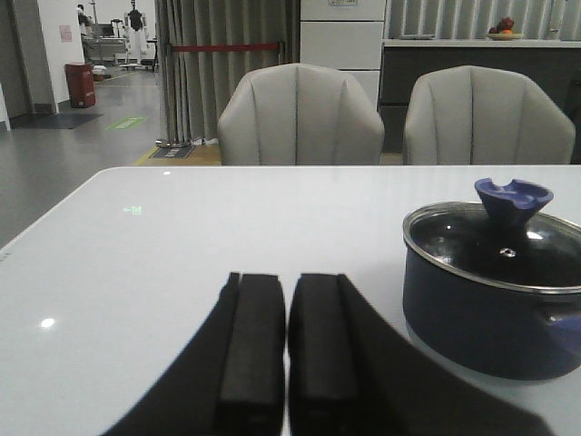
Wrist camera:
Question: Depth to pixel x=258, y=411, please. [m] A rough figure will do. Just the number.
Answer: 0.07

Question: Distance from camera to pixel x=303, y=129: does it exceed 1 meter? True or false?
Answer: true

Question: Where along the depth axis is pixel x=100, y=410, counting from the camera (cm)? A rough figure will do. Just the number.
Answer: 33

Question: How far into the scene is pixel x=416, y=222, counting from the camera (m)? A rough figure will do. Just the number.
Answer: 0.44

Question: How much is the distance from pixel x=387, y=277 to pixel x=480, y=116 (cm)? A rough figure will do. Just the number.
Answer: 101

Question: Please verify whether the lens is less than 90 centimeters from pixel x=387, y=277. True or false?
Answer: true

